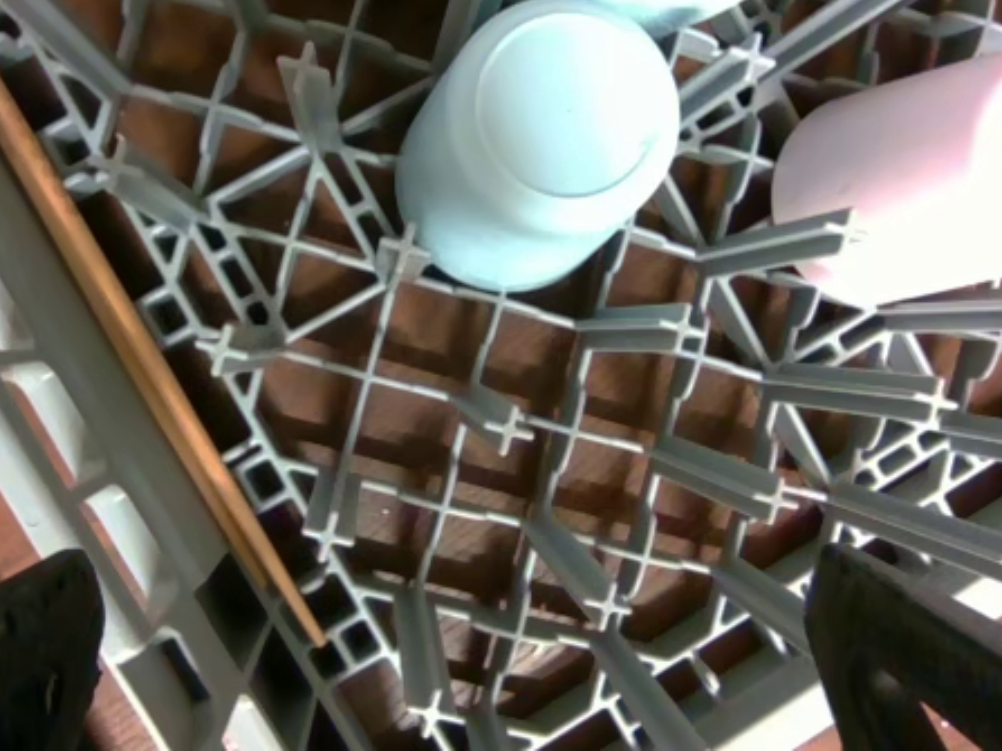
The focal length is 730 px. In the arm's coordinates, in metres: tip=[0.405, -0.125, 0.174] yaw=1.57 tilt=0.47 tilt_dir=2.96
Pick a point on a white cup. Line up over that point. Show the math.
White cup: at (541, 142)
Where the gripper would land: (395, 453)
Offset right in the picture: about 0.030 m
Offset up in the picture: about 0.084 m
Picture right, in the arm's axes = (cos(yaw), sin(yaw)) = (cos(1.57), sin(1.57)) = (0.001, 1.000)
Picture up, in the arm's axes = (-sin(yaw), cos(yaw)) = (-1.000, 0.001)
Move = offset right * picture right + offset up * picture up = 0.030 * (0.001, 1.000) + 0.084 * (-1.000, 0.001) = (-0.084, 0.030) m
New position = tip + move = (0.405, -0.125) + (-0.084, 0.030) = (0.321, -0.095) m
Distance to move = sqrt((-0.084)^2 + 0.030^2) = 0.089 m
Lined up to begin with (within 0.02 m)? 0.089 >= 0.02, so no
